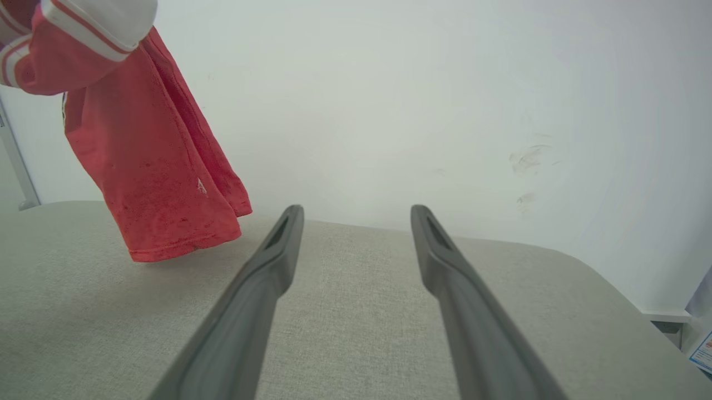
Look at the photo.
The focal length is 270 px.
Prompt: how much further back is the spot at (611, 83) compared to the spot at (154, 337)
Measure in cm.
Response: about 28 cm

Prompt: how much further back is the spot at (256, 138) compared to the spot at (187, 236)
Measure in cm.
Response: about 34 cm

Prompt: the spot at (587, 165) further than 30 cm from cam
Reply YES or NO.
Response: YES

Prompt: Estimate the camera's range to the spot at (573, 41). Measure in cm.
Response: about 51 cm

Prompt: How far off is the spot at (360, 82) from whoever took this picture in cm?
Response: about 59 cm

